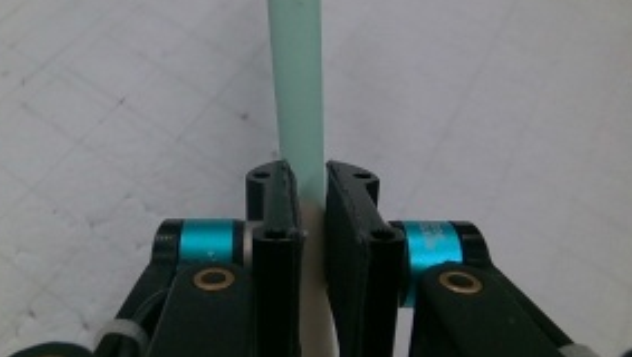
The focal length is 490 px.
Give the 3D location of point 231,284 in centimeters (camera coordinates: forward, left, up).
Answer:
(6.6, 1.2, -1.5)

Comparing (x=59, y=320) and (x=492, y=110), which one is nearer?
(x=59, y=320)

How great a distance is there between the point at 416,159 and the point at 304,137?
70 mm

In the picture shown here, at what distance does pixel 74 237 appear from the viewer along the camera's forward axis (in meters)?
0.130

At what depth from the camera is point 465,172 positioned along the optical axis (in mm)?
169

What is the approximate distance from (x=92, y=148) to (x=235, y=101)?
0.162ft

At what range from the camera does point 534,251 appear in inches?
6.30

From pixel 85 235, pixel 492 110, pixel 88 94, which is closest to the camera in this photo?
pixel 85 235

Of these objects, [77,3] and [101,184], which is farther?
[77,3]

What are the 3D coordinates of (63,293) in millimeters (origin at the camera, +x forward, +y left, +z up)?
(123, 68, -31)

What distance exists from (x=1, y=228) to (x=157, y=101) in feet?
0.202

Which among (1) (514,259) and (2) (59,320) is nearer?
(2) (59,320)

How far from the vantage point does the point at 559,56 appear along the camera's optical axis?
20.7 cm

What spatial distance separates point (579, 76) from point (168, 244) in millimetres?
187

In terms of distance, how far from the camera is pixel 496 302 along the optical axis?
67mm

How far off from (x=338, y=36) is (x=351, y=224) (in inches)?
4.75

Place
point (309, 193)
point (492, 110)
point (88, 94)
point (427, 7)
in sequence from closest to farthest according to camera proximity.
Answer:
point (309, 193) < point (88, 94) < point (492, 110) < point (427, 7)

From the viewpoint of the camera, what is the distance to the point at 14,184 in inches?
5.27

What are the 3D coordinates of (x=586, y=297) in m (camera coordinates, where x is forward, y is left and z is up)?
(0.156, -0.081, -0.036)

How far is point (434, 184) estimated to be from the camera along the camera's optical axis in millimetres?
164

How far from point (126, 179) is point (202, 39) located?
0.207 ft

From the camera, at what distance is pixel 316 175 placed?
0.354 ft

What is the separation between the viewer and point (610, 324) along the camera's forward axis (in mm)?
153
